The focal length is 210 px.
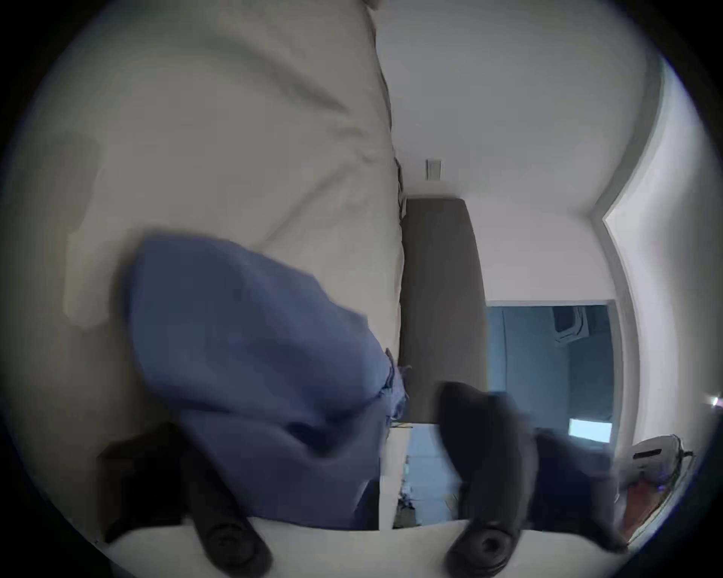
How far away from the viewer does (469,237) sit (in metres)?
1.278

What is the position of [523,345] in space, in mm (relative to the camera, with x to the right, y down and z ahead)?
(2286, 791, 2413)

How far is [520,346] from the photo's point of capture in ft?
7.954

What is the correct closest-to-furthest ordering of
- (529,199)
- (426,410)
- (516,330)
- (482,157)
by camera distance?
1. (426,410)
2. (482,157)
3. (529,199)
4. (516,330)

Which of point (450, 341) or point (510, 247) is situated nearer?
point (450, 341)

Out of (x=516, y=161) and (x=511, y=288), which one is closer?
(x=516, y=161)

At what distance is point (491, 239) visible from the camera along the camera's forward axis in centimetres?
137.7

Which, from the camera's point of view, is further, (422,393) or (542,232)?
(542,232)

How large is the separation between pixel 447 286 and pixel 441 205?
66.2cm

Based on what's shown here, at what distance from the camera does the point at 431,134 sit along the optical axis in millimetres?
1007

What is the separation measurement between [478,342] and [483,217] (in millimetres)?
976

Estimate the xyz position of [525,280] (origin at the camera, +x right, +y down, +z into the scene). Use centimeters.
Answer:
(126.3, -7.5, 133.8)

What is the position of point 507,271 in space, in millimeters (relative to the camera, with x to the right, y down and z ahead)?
(1103, -139, 1377)

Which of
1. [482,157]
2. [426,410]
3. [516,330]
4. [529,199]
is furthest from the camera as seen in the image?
[516,330]

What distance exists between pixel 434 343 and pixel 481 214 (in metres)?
1.069

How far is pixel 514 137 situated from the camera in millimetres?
858

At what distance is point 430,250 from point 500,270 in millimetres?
635

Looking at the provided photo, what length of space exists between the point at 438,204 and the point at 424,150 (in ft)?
1.416

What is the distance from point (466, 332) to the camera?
1.038 meters

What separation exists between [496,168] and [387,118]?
830 millimetres

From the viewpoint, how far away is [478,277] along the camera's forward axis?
1154 millimetres

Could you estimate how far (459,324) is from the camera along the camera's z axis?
1.061m

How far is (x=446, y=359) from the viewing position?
0.999 metres
